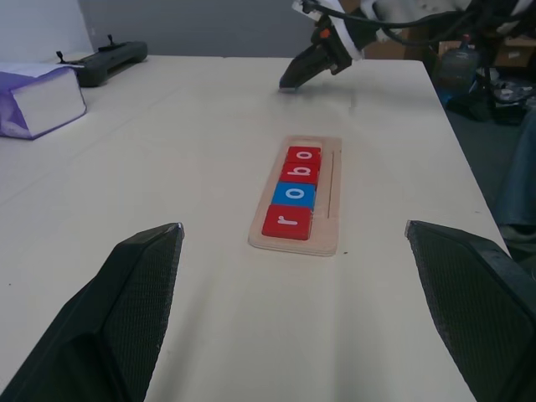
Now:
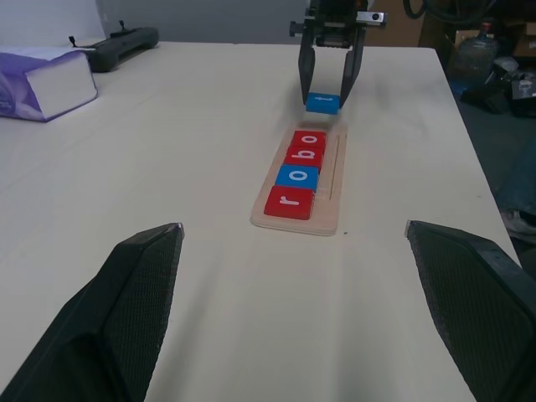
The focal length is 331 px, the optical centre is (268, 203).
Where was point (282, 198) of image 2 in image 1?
[280, 217]
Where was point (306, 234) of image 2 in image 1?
[305, 254]
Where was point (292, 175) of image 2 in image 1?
[289, 193]
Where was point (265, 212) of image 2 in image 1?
[263, 232]
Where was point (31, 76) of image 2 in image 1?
[17, 94]
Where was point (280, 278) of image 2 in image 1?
[282, 303]
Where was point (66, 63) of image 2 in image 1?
[54, 79]
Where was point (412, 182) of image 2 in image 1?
[409, 198]
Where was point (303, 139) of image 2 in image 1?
[298, 155]
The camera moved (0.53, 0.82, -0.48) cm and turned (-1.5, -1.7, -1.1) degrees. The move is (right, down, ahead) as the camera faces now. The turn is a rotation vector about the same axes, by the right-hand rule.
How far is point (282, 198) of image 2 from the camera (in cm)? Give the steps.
Match in image 1: (280, 217)
Lens distortion: small
Without the rotation = (280, 217) rotated by (1.5, 1.7, 1.1) degrees = (290, 209)
Disparity in y = 209 - 198 = 11 px
Pixels from centre = 209 - 203 = 6 px
Depth = (focal length * move down - pixels from centre * move ahead) / disparity = (331 * 0.82 - 6 * (-0.48)) / 11 = (271.42 - (-2.88)) / 11 = 274.3 / 11 = 24.9 cm
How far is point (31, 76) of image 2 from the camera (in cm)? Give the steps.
Match in image 1: (17, 94)
Lens distortion: small
Without the rotation = (17, 94) rotated by (1.5, 1.7, 1.1) degrees = (32, 82)
Disparity in y = 82 - 76 = 6 px, too small to triangulate
Depth: about 38.0 cm
